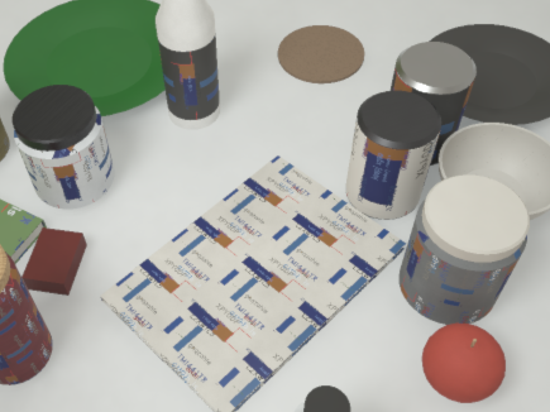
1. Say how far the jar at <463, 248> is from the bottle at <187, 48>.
The distance of the jar at <463, 248> from the bottle at <187, 48> is about 0.33m.
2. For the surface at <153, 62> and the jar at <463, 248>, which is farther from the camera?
Given the surface at <153, 62> and the jar at <463, 248>, the farther one from the lens is the surface at <153, 62>.
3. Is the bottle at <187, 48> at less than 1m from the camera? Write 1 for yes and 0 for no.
1
